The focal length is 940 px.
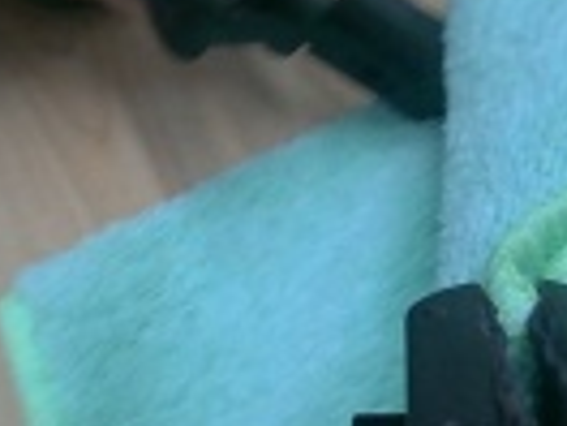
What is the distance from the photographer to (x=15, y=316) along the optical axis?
214mm

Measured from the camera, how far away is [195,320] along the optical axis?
0.659 ft

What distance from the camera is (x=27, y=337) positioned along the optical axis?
0.687 ft

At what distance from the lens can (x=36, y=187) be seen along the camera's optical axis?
256 mm

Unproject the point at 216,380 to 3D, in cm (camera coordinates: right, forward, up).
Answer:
(-1.3, 18.8, -3.4)

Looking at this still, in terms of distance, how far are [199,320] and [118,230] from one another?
0.032 m

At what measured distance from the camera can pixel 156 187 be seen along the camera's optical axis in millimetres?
243

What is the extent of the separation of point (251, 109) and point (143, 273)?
6.1 cm

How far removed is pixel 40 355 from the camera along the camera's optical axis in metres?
0.205

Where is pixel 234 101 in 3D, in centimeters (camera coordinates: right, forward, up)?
(-1.2, 25.5, 2.9)

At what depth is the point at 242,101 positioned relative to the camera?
0.833 ft

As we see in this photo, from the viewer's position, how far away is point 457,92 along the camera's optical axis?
147 mm

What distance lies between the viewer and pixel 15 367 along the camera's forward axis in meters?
0.207

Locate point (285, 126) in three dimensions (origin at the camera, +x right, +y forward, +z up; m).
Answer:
(0.001, 0.243, 0.021)
